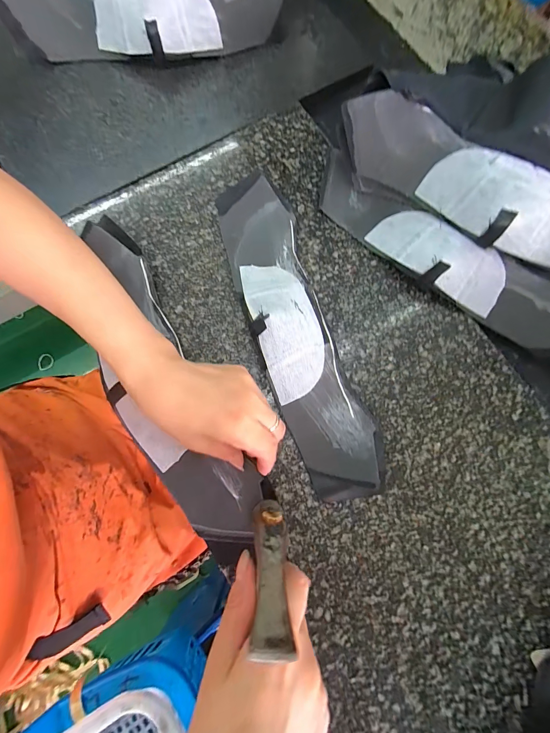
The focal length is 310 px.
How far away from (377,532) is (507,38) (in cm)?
55.1

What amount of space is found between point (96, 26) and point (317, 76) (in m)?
0.273

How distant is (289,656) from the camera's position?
13.5 cm

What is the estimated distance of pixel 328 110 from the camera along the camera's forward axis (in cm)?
39.1

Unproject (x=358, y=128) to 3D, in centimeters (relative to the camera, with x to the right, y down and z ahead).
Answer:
(7.9, -22.4, 28.8)

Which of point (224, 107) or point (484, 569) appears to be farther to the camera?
point (224, 107)

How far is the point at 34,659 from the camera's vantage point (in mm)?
298

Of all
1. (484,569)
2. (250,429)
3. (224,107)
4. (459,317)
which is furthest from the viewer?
(224,107)

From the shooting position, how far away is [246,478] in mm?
284

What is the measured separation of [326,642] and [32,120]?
0.646 m

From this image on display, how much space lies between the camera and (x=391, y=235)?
328 millimetres

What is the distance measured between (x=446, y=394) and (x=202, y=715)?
0.302m

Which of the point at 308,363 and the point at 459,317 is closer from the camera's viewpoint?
the point at 308,363

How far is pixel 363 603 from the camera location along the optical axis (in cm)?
26.9

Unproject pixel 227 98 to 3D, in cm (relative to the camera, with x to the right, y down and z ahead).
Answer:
(-5.9, -33.3, 37.9)

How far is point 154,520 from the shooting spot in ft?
1.269

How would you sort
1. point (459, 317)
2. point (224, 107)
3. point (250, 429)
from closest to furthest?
point (250, 429), point (459, 317), point (224, 107)

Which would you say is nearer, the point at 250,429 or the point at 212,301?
the point at 250,429

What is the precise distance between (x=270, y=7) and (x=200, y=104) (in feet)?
0.507

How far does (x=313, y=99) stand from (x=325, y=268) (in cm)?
23.8

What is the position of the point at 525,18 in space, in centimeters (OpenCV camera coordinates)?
(26.5, -37.0, 32.4)

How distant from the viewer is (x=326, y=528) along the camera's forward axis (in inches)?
11.06

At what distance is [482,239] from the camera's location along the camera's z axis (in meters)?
0.287
